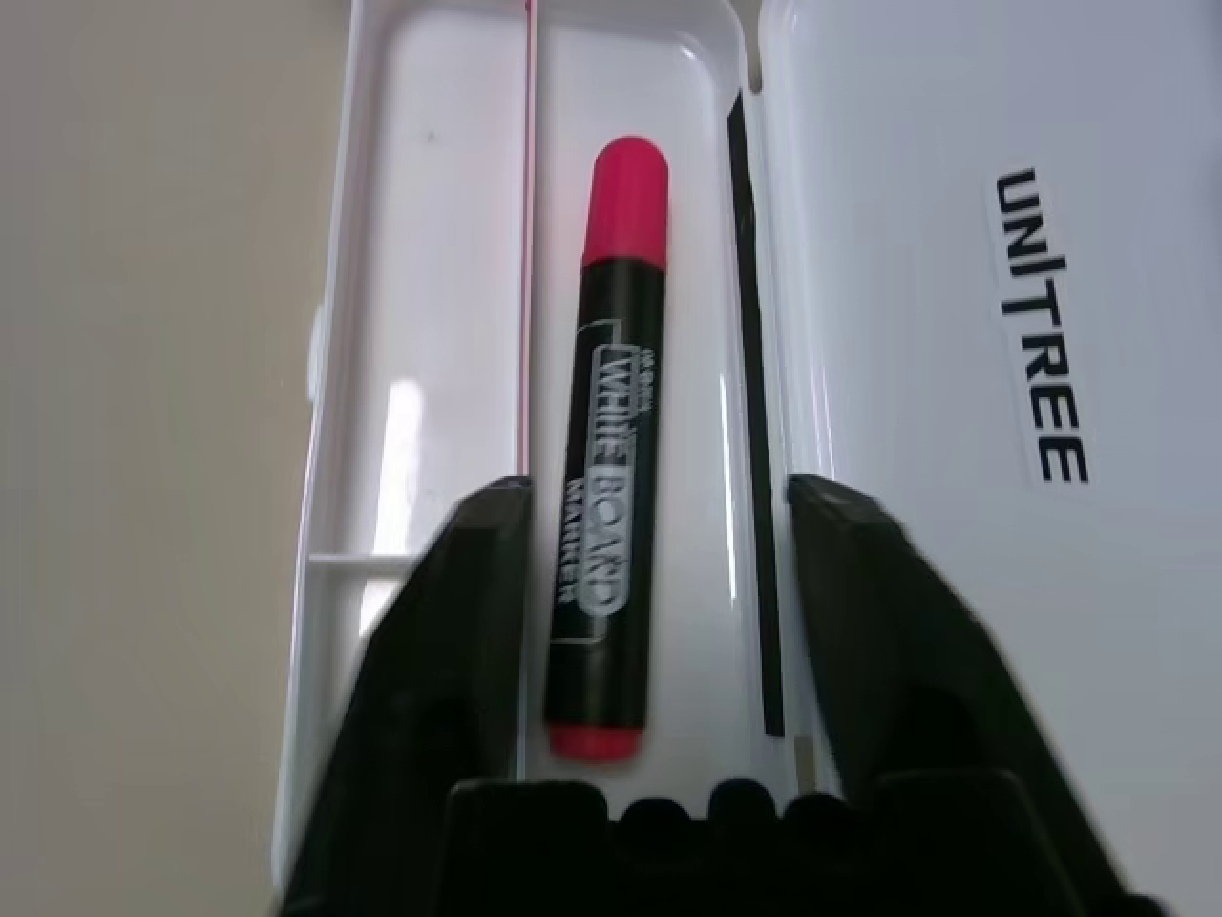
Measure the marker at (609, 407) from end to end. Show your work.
Actual size ≈ 12.0 cm
Edge pixels: (593, 759), (622, 139)
Apparent size = √((622 − 593)² + (759 − 139)²) = 621 px
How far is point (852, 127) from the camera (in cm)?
15.4
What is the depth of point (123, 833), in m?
0.120
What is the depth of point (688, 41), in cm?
17.8
